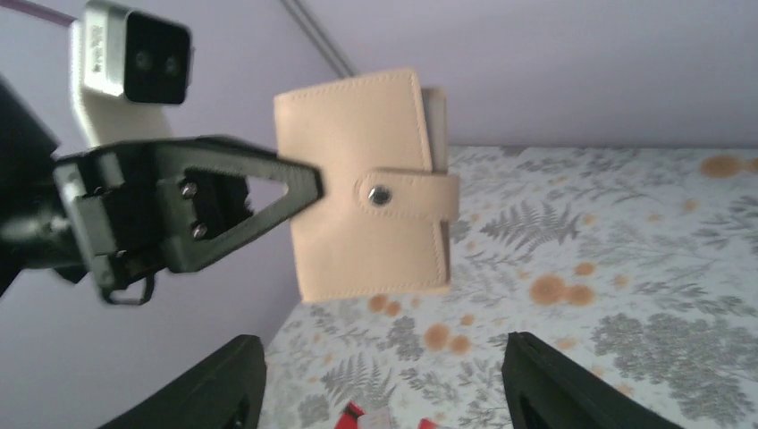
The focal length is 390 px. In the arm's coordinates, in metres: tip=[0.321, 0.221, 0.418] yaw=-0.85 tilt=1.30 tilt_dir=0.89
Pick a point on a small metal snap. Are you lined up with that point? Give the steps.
Small metal snap: pixel (380, 194)
Where the gripper would land if lowered vertically: below the picture
Gap right in the picture ≈ -0.017 m
Gap up in the picture ≈ 0.092 m
Picture right, in the arm's axes = (cos(yaw), sin(yaw)) = (cos(-0.85), sin(-0.85)) = (0.660, -0.751)
Picture up, in the arm's axes = (-sin(yaw), cos(yaw)) = (0.751, 0.660)
Move = gap right × picture right + gap up × picture up = -0.017 × (0.660, -0.751) + 0.092 × (0.751, 0.660) = (0.058, 0.073) m
Target = tip + move = (0.321, 0.221) + (0.058, 0.073) = (0.379, 0.294) m
Distance to move = √(0.058² + 0.073²) = 0.093 m
Lined up (within 0.02 m)? 0.093 ≥ 0.02, so no
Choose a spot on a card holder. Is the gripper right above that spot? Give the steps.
Card holder: pixel (369, 234)
Where the gripper would land if lowered vertically: below the picture
Gap right in the picture ≈ -0.031 m
Gap up in the picture ≈ 0.083 m
Picture right, in the arm's axes = (cos(yaw), sin(yaw)) = (cos(-0.85), sin(-0.85)) = (0.660, -0.751)
Picture up, in the arm's axes = (-sin(yaw), cos(yaw)) = (0.751, 0.660)
Move = gap right × picture right + gap up × picture up = -0.031 × (0.660, -0.751) + 0.083 × (0.751, 0.660) = (0.042, 0.078) m
Target = tip + move = (0.321, 0.221) + (0.042, 0.078) = (0.363, 0.299) m
Distance to move = √(0.042² + 0.078²) = 0.089 m
Lined up (within 0.02 m)? 0.089 ≥ 0.02, so no
